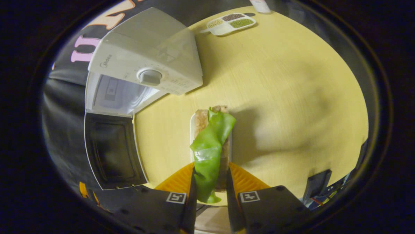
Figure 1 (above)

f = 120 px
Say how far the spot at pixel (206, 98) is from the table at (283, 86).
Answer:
17.5 cm
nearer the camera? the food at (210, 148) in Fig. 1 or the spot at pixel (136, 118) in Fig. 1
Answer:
the food at (210, 148) in Fig. 1
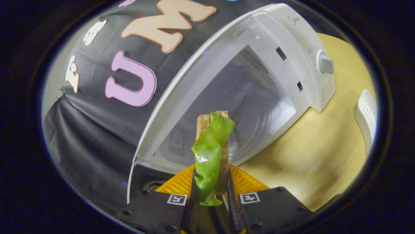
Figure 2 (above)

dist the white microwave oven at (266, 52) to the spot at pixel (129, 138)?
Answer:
85.4 cm
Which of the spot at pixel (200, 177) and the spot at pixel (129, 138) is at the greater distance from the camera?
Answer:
the spot at pixel (129, 138)
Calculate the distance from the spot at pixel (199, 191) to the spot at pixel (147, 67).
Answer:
52.3 cm
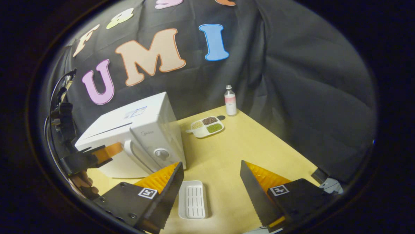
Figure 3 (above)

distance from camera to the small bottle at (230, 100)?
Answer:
57.5 cm
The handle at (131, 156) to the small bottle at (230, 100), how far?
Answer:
52.1 cm
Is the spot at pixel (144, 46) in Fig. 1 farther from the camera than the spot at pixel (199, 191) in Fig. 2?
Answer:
yes
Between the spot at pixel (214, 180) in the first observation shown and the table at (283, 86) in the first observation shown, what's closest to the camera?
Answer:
the spot at pixel (214, 180) in the first observation shown
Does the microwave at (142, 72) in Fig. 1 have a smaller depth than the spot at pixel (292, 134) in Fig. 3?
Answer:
yes
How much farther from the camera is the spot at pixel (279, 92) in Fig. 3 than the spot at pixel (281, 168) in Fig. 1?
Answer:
54.1 cm
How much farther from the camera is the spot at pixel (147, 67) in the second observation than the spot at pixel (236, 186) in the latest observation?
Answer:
12.6 cm
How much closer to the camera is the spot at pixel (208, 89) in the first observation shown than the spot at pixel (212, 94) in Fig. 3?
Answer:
43.2 cm
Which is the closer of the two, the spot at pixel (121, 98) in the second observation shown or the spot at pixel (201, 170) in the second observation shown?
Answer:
the spot at pixel (201, 170) in the second observation shown
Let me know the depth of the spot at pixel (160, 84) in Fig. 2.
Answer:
46.3 cm
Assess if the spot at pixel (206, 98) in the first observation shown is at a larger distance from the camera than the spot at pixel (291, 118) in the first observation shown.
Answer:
yes
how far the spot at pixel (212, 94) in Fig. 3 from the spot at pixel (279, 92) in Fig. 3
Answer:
52.4 cm
